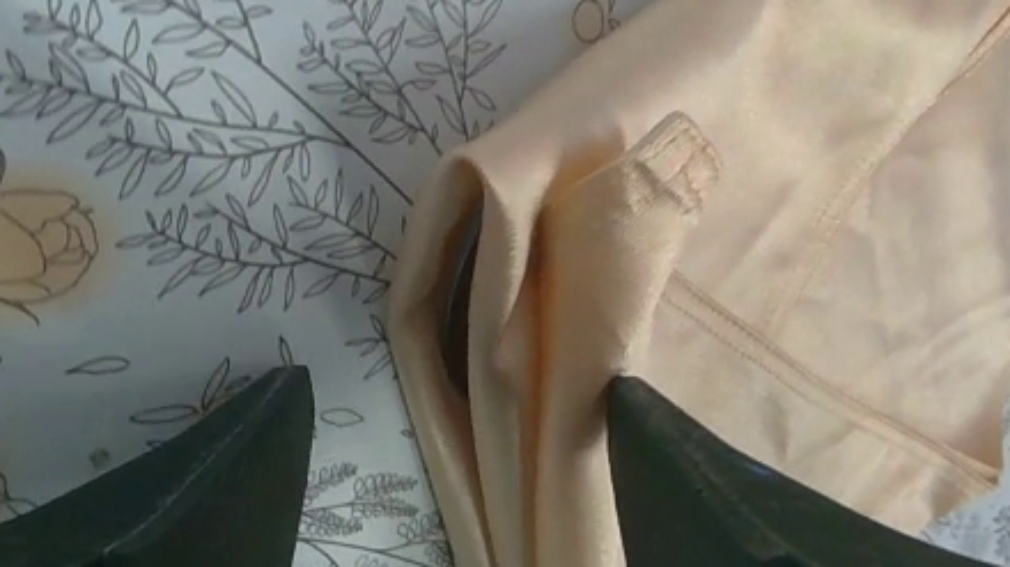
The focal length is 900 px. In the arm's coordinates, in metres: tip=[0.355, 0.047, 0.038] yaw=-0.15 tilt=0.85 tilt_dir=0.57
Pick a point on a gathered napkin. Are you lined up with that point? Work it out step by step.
Gathered napkin: at (806, 203)
Spot straight below the gripper: (390, 358)
Gap right in the picture: about 0.121 m
Gap up in the picture: about 0.010 m
Picture right, in the arm's axes = (cos(yaw), sin(yaw)) = (cos(-0.15), sin(-0.15)) = (0.989, -0.149)
Picture up, in the arm's axes = (-sin(yaw), cos(yaw)) = (0.149, 0.989)
Move = gap right * picture right + gap up * picture up = 0.121 * (0.989, -0.149) + 0.010 * (0.149, 0.989) = (0.121, -0.008) m
Goal = tip + move = (0.355, 0.047) + (0.121, -0.008) = (0.476, 0.039) m
Length of the move = sqrt(0.121^2 + (-0.008)^2) = 0.121 m
Lined up (within 0.02 m)? 0.121 >= 0.02, so no
